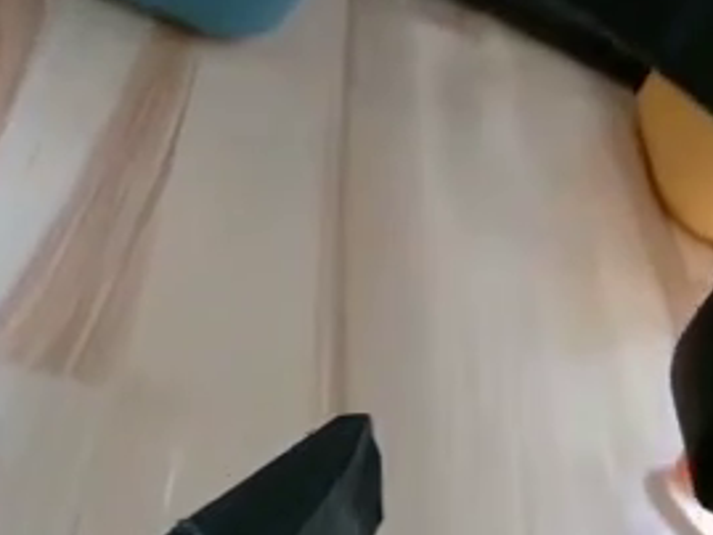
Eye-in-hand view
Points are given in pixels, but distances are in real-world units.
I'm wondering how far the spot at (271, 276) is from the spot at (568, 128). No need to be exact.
0.21 m
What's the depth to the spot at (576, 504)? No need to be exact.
0.24 m
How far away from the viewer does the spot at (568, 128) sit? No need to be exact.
0.40 m
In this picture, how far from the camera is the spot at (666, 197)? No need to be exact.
0.39 m
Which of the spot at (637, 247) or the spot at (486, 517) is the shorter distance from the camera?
the spot at (486, 517)
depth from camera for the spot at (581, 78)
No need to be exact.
0.45 m
